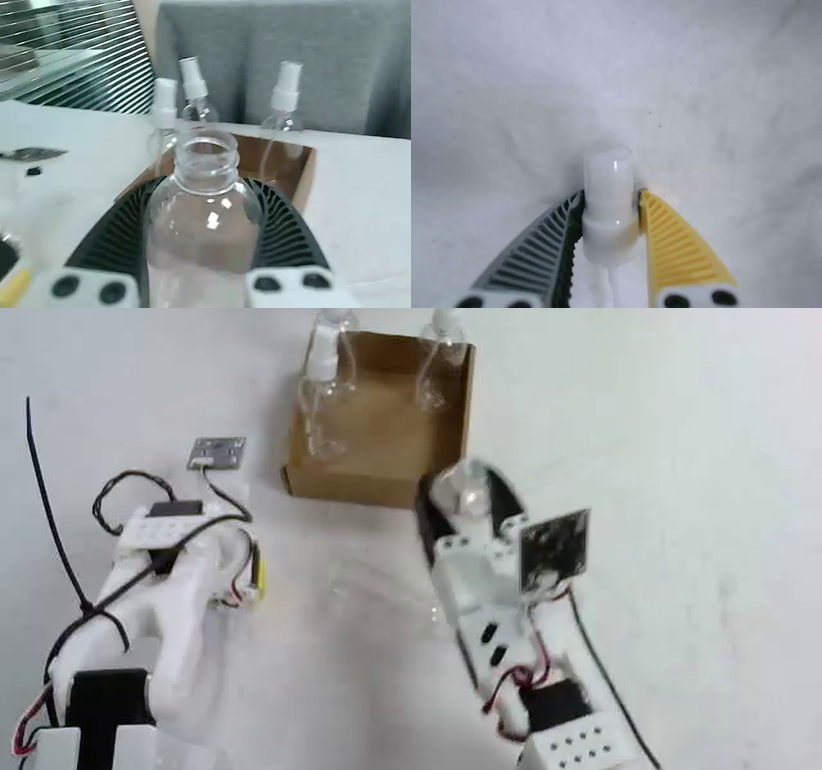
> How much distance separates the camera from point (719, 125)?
4.9 in
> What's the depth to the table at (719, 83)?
4.6 in
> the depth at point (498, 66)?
4.5 in
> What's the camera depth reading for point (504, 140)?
5.0 in
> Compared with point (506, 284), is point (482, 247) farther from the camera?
yes
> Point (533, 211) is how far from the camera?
5.5 in
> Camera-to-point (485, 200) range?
5.4 in
